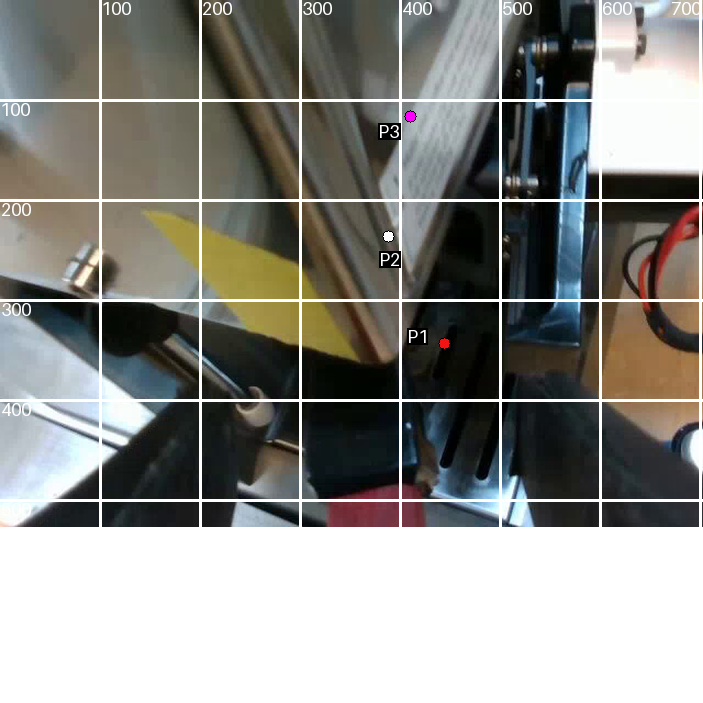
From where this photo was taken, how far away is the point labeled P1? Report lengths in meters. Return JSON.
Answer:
{"estimate_m": 0.302}
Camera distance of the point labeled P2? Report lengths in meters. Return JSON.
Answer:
{"estimate_m": 0.101}
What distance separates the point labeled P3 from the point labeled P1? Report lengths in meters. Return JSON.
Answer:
{"estimate_m": 0.211}
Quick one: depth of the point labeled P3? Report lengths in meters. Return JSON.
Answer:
{"estimate_m": 0.100}
